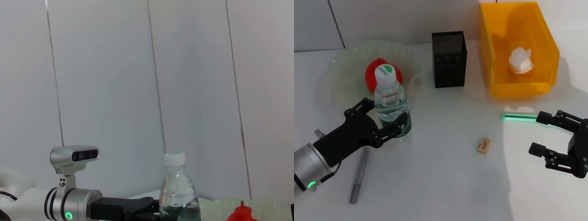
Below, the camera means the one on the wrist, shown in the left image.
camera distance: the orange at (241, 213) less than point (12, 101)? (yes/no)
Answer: yes
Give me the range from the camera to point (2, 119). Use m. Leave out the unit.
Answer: 0.805
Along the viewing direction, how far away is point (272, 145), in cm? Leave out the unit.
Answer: 61.9
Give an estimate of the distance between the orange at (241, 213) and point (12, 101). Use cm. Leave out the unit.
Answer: 68.1
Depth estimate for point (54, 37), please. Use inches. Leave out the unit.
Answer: 34.9
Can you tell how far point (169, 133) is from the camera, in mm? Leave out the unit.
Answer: 1002
